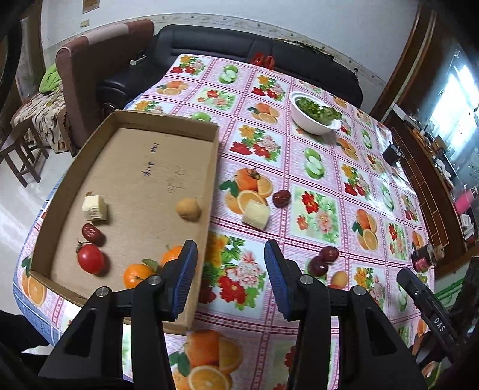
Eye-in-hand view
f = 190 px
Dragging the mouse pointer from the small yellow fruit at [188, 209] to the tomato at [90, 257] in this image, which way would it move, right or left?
left
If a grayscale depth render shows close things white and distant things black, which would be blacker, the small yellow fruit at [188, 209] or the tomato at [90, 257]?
the small yellow fruit
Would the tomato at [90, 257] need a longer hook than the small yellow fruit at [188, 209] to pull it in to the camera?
no
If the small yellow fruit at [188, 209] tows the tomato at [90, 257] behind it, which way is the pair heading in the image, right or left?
right
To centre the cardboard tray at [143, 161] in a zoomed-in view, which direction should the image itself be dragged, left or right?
right
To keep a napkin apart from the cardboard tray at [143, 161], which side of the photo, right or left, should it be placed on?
right
